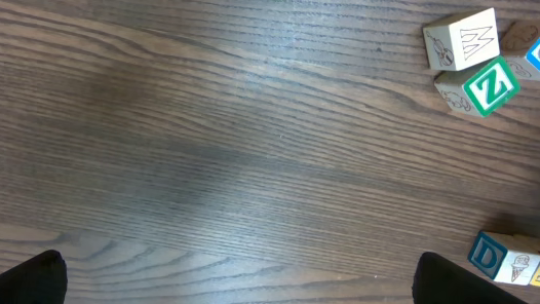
- From the middle of the image, which direction, right or left, should a sideways sweep go so that it meets the whitish block near 461,37 on its way to the border?
- right
- Of the left or right border of the picture, which does the whitish block near 461,37 sit nearer to?
- right
